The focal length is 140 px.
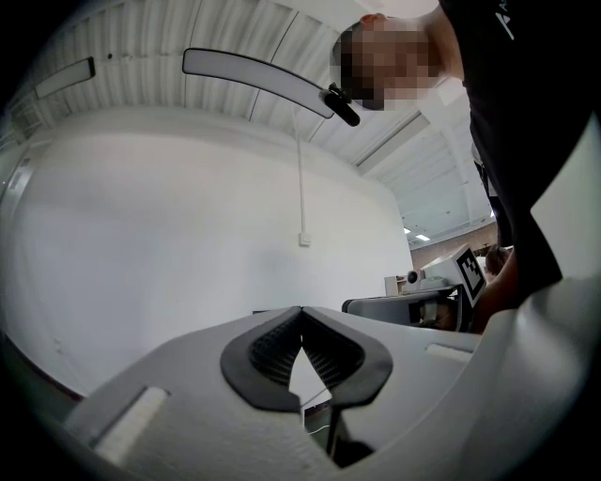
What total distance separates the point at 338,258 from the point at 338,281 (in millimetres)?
173

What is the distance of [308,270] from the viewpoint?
92.7cm

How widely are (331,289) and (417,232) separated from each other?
414.6cm

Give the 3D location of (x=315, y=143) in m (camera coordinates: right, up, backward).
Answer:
(0.142, 1.008, -1.329)

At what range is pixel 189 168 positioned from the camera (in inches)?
27.55

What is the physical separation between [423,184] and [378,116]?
1668 mm

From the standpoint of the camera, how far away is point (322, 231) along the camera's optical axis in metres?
1.06

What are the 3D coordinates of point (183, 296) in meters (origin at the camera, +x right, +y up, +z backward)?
(-0.590, -0.290, -0.560)

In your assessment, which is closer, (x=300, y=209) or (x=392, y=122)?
(x=300, y=209)

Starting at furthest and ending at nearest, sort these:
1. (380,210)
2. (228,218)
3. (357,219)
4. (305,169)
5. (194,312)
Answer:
(380,210) > (357,219) > (305,169) > (228,218) > (194,312)

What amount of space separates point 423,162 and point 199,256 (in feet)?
9.30

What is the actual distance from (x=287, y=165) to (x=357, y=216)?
795 mm

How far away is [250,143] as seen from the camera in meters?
0.95

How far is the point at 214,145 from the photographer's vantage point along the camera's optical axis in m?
0.81

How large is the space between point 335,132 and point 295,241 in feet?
5.07

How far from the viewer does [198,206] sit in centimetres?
69.3

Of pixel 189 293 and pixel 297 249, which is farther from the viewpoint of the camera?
pixel 297 249

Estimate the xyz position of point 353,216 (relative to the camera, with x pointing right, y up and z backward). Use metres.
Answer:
(0.494, 0.210, -1.292)

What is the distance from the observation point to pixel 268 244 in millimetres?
839

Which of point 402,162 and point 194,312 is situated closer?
point 194,312

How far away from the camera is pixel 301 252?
937 millimetres

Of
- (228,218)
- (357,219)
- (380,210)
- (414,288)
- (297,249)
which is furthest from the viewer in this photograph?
(380,210)

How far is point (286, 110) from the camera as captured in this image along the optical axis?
124.4cm
